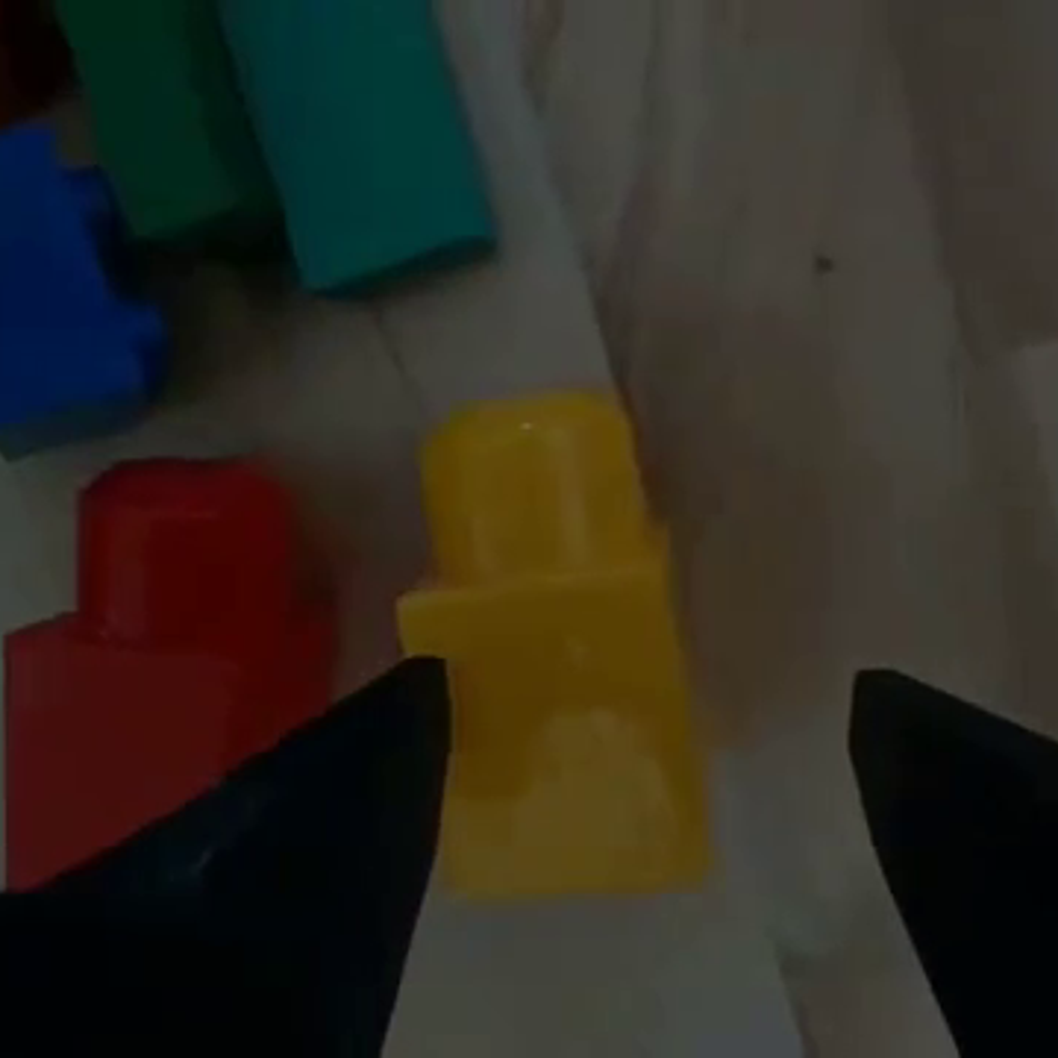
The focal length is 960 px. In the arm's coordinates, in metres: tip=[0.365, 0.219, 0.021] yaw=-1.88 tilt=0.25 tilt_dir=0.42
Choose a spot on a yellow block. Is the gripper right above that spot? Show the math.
Yellow block: at (548, 662)
Spot straight below the gripper: (665, 699)
Error right in the picture ≈ -0.012 m
Error up in the picture ≈ 0.006 m
Picture right, in the arm's axes = (cos(yaw), sin(yaw)) = (cos(-1.88), sin(-1.88)) = (-0.304, -0.953)
Picture up, in the arm's axes = (-sin(yaw), cos(yaw)) = (0.953, -0.304)
Move = error right * picture right + error up * picture up = -0.012 * (-0.304, -0.953) + 0.006 * (0.953, -0.304) = (0.009, 0.010) m
Goal = tip + move = (0.365, 0.219) + (0.009, 0.010) = (0.374, 0.229) m
Length of the move = sqrt(0.009^2 + 0.010^2) = 0.013 m
Lined up (within 0.02 m)? 0.013 < 0.02, so yes
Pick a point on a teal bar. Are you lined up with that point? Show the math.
Teal bar: at (371, 130)
Spot straight below the gripper: (665, 699)
Error right in the picture ≈ -0.037 m
Error up in the picture ≈ 0.065 m
Picture right, in the arm's axes = (cos(yaw), sin(yaw)) = (cos(-1.88), sin(-1.88)) = (-0.304, -0.953)
Picture up, in the arm's axes = (-sin(yaw), cos(yaw)) = (0.953, -0.304)
Move = error right * picture right + error up * picture up = -0.037 * (-0.304, -0.953) + 0.065 * (0.953, -0.304) = (0.073, 0.016) m
Goal = tip + move = (0.365, 0.219) + (0.073, 0.016) = (0.438, 0.235) m
Length of the move = sqrt(0.073^2 + 0.016^2) = 0.075 m
Lined up (within 0.02 m)? 0.075 >= 0.02, so no
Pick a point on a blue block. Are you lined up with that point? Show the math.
Blue block: at (4, 280)
Spot straight below the gripper: (665, 699)
Error right in the picture ≈ -0.073 m
Error up in the picture ≈ 0.047 m
Picture right, in the arm's axes = (cos(yaw), sin(yaw)) = (cos(-1.88), sin(-1.88)) = (-0.304, -0.953)
Picture up, in the arm's axes = (-sin(yaw), cos(yaw)) = (0.953, -0.304)
Move = error right * picture right + error up * picture up = -0.073 * (-0.304, -0.953) + 0.047 * (0.953, -0.304) = (0.067, 0.055) m
Goal = tip + move = (0.365, 0.219) + (0.067, 0.055) = (0.432, 0.274) m
Length of the move = sqrt(0.067^2 + 0.055^2) = 0.087 m
Lined up (within 0.02 m)? 0.087 >= 0.02, so no
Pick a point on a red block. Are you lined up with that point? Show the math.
Red block: at (166, 692)
Spot straight below the gripper: (665, 699)
Error right in the picture ≈ -0.057 m
Error up in the picture ≈ 0.000 m
Picture right, in the arm's axes = (cos(yaw), sin(yaw)) = (cos(-1.88), sin(-1.88)) = (-0.304, -0.953)
Picture up, in the arm's axes = (-sin(yaw), cos(yaw)) = (0.953, -0.304)
Move = error right * picture right + error up * picture up = -0.057 * (-0.304, -0.953) + 0.000 * (0.953, -0.304) = (0.017, 0.054) m
Goal = tip + move = (0.365, 0.219) + (0.017, 0.054) = (0.382, 0.273) m
Length of the move = sqrt(0.017^2 + 0.054^2) = 0.057 m
Lined up (within 0.02 m)? 0.057 >= 0.02, so no
